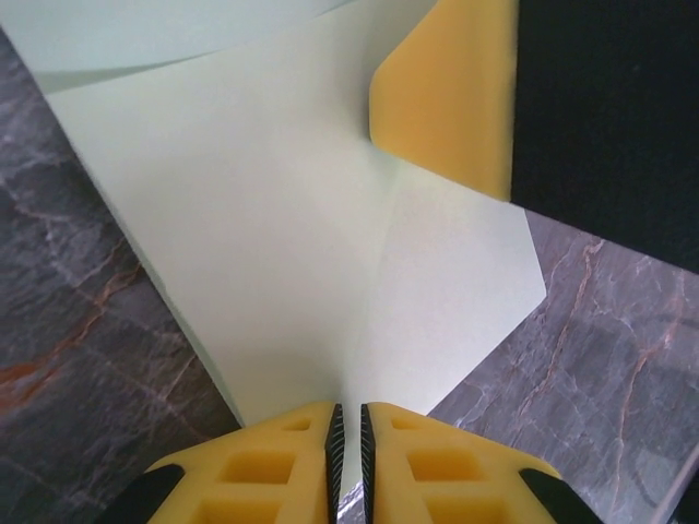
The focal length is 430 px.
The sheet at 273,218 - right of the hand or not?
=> no
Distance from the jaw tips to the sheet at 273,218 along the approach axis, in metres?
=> The axial distance from the jaws to the sheet at 273,218 is 0.009 m.
